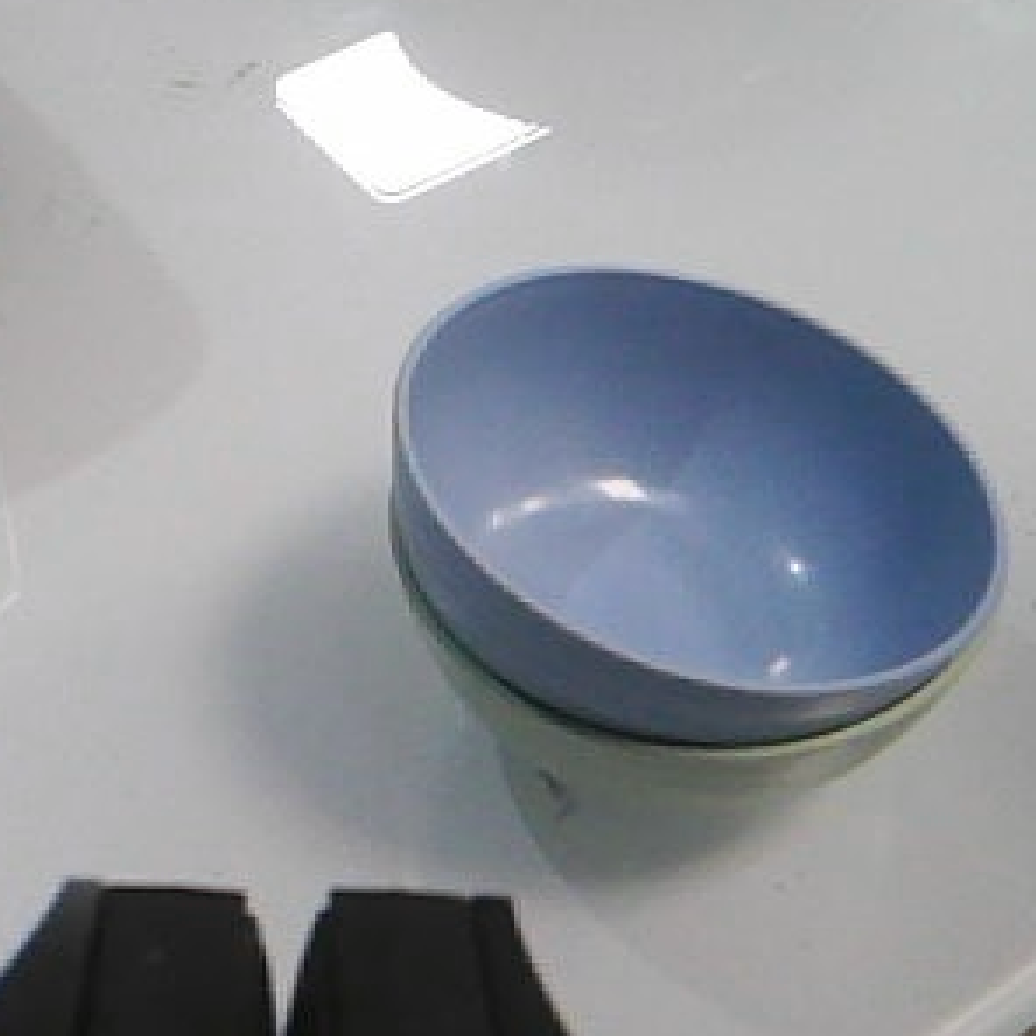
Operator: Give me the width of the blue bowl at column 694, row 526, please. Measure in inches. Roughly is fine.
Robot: 5 in
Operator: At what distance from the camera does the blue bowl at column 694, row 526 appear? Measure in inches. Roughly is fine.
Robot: 17 in
